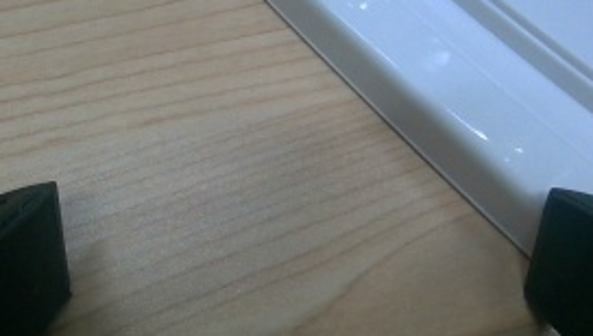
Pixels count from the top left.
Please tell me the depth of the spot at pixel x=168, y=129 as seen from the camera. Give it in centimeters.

11 centimeters.

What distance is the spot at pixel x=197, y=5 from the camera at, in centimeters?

13 centimeters.

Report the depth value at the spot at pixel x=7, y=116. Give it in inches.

4 inches.

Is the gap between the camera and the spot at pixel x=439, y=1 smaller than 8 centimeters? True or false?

False.

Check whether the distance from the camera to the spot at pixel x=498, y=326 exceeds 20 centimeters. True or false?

False.

